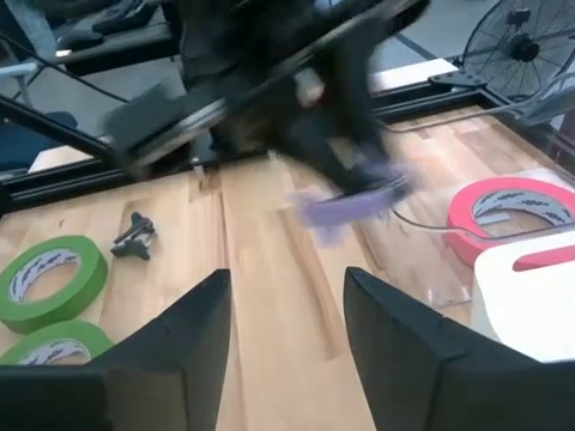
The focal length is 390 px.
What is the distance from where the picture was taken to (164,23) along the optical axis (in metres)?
0.985

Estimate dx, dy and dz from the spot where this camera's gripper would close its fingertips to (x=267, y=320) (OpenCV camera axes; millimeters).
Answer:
(-19, 76, 244)

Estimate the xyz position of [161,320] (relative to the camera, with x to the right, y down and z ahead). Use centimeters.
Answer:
(-2.4, 2.0, 7.1)

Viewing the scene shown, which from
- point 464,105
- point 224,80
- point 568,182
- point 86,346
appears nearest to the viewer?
point 224,80

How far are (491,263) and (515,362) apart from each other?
0.246 metres

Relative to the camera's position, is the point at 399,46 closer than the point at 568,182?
No

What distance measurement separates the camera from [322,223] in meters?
0.185

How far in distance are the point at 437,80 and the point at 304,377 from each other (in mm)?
505

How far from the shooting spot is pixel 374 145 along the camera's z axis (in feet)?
0.602

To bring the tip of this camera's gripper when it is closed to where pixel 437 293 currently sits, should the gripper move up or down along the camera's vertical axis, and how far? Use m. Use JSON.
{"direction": "down", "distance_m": 0.050}

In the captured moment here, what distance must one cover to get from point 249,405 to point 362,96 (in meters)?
0.241

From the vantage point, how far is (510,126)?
529 millimetres

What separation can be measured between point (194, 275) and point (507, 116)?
45.1 centimetres

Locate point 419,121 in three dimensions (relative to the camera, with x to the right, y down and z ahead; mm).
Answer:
(188, -135, 577)

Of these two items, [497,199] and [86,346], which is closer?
[86,346]

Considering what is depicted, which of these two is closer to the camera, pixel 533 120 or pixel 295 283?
pixel 295 283

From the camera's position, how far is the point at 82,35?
94.1cm

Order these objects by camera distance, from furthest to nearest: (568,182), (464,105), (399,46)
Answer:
(399,46), (464,105), (568,182)

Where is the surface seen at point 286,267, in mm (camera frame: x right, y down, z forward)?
(-2, 53, 398)

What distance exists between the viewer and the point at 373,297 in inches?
3.43

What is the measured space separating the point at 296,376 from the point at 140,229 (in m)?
0.249

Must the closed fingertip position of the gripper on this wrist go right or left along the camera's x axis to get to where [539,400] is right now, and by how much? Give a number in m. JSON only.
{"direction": "right", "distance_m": 0.028}

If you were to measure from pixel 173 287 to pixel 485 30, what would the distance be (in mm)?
2091

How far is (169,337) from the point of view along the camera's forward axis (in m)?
0.065

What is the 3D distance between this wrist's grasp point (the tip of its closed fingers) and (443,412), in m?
0.053

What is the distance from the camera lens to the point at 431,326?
0.074m

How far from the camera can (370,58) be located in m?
0.179
